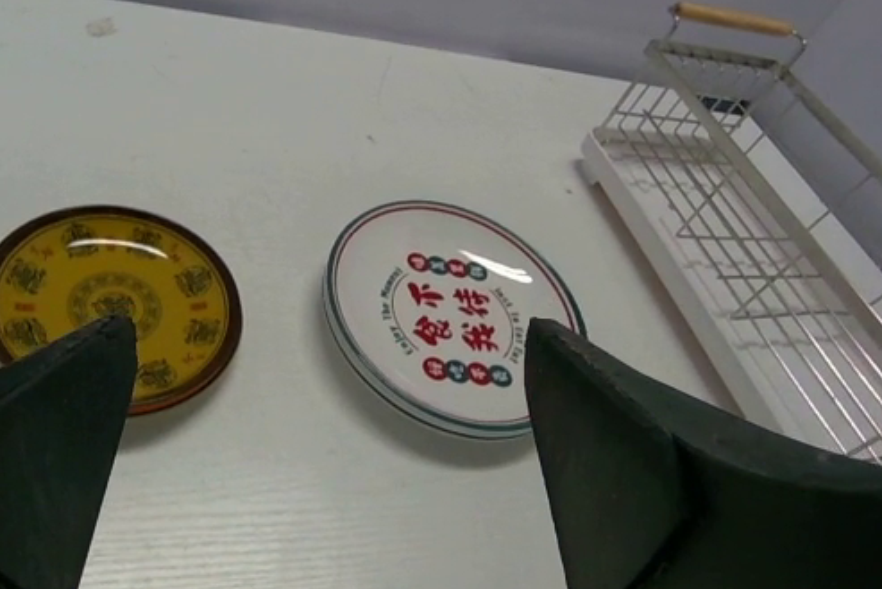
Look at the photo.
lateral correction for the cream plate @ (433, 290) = Right.
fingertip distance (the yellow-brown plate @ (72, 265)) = 33.6 cm.
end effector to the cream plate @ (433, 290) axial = 22.9 cm.
